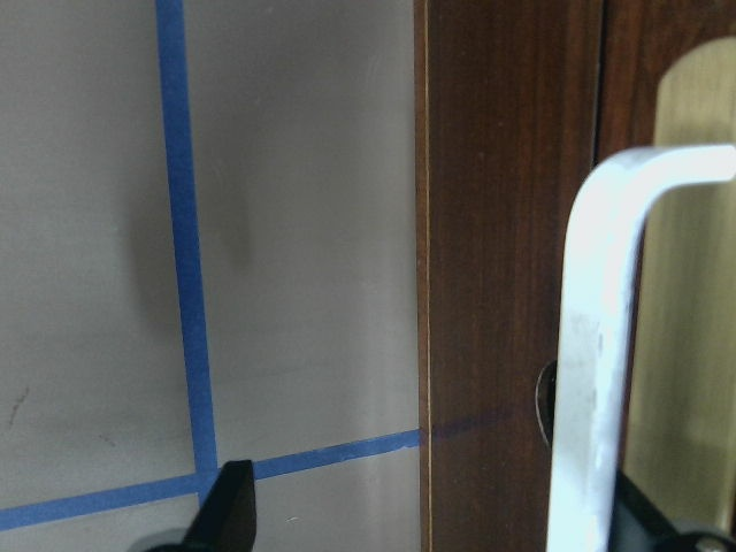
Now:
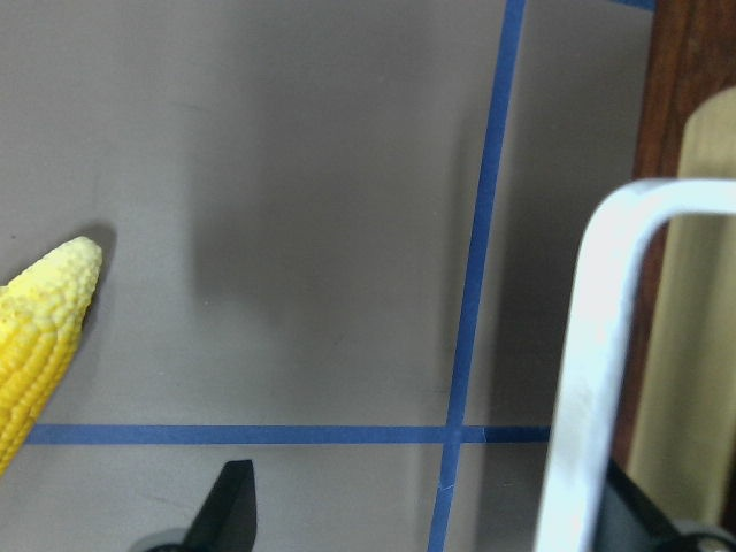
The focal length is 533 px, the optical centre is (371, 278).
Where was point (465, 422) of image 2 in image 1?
[220, 464]
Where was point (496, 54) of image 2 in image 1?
[155, 21]
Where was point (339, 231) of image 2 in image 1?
out of view
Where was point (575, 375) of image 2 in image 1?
moved
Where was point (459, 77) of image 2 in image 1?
[109, 56]
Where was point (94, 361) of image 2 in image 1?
out of view
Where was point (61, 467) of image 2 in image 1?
out of view
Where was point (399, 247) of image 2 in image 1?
[77, 278]
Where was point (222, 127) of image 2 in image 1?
out of view
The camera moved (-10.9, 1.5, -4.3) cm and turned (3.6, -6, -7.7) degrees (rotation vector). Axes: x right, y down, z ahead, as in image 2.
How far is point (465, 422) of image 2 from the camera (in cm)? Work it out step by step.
Match in image 1: (220, 464)
Lens distortion: small
Without the rotation = (220, 464) rotated by (-3.6, 6, 7.7) degrees = (250, 479)
Shift in x = 250 - 465 = -215 px
Pixels from centre = 250 - 371 = -121 px
Depth = (focal length × move right - pixels from centre × move ahead) / shift = (533 × (-10.9) - (-121) × (-4.3)) / (-215) = (-5809.7 - 520.3) / (-215) = -6330 / (-215) = 29.4 cm
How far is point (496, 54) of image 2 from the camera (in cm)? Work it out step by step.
Match in image 1: (155, 21)
Lens distortion: small
Without the rotation = (155, 21) rotated by (-3.6, 6, 7.7) degrees = (254, 47)
Shift in x = 254 - 496 = -242 px
Pixels from centre = 254 - 371 = -117 px
Depth = (focal length × move right - pixels from centre × move ahead) / shift = (533 × (-10.9) - (-117) × (-4.3)) / (-242) = (-5809.7 - 503.1) / (-242) = -6312.8 / (-242) = 26.1 cm
